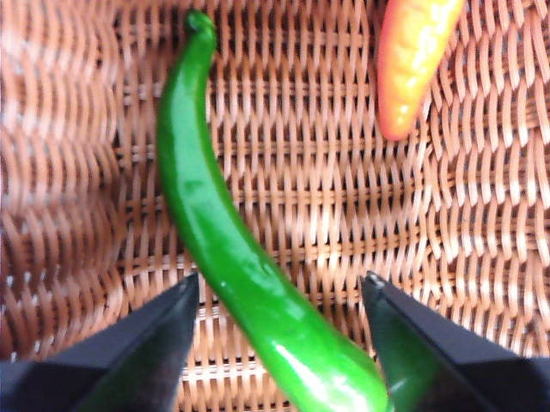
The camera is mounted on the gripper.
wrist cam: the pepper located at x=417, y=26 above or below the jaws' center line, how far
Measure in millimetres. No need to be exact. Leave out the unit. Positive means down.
-84
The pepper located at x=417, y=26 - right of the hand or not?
Yes.
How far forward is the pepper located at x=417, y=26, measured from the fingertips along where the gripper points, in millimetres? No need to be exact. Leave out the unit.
49
